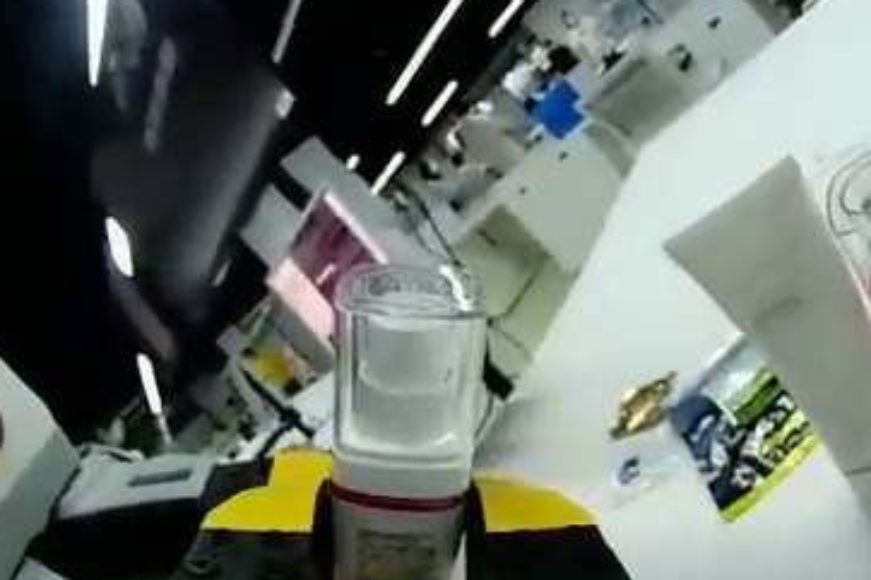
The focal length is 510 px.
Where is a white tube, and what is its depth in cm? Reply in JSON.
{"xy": [763, 253], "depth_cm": 14.6}
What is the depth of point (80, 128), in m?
2.43
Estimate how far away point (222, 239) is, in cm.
71.0
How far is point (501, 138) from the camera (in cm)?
457.0
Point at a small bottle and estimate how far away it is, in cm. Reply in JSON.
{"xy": [412, 326], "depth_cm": 8.6}
